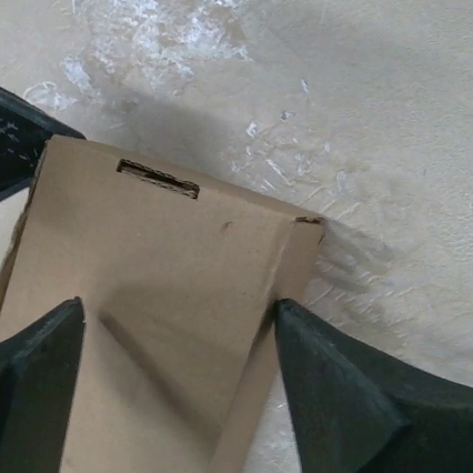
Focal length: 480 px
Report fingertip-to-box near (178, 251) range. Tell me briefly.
0.6 inches away.
